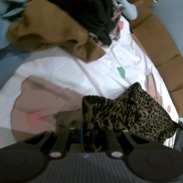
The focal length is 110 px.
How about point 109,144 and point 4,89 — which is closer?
point 109,144

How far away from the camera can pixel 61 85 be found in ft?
0.700

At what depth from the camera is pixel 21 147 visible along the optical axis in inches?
2.21

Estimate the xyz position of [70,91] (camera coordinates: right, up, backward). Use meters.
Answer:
(-0.045, 0.001, -0.220)

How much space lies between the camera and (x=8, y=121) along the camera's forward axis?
5.43 inches

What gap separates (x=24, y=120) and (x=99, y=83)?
0.190 m

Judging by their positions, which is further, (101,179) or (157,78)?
(157,78)

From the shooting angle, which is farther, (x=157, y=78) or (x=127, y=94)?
(x=157, y=78)

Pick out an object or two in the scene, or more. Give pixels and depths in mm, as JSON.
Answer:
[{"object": "leopard-print garment", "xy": [136, 112], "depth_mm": 248}]

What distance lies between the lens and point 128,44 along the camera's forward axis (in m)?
0.387

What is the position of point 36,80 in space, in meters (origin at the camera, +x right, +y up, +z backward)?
(-0.109, 0.024, -0.187)

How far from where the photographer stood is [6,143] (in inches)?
4.84

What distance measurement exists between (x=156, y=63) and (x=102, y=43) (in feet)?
1.338

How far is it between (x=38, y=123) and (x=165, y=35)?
63.6cm

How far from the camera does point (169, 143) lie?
38.6cm

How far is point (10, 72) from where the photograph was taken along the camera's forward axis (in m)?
0.153

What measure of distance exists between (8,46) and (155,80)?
561mm

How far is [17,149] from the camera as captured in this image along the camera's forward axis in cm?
5.3
